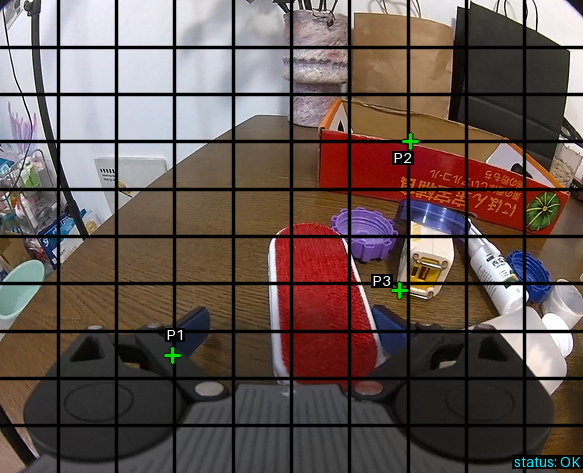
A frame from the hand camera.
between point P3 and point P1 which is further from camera point P3
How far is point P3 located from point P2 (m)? 0.352 m
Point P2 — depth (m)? 0.426 m
